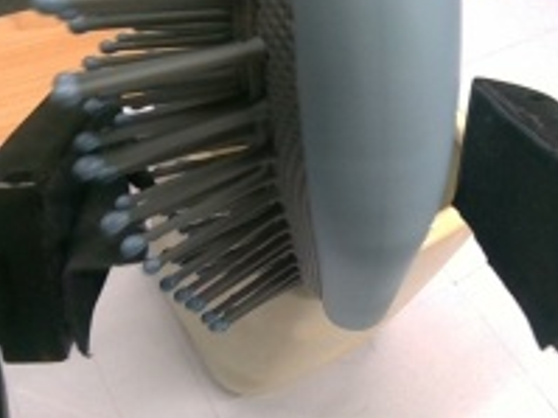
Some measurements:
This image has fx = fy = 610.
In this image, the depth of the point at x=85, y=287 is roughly 9.1 cm.
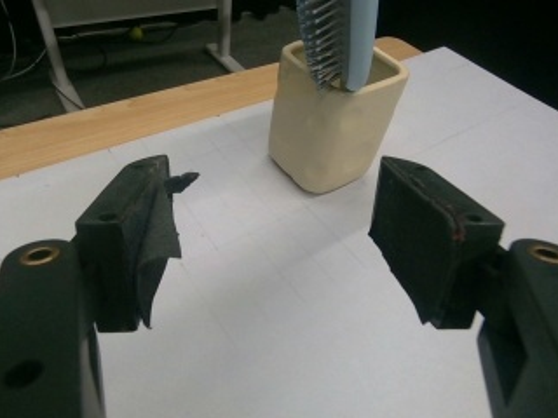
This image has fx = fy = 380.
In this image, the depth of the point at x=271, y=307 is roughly 26.8 cm.
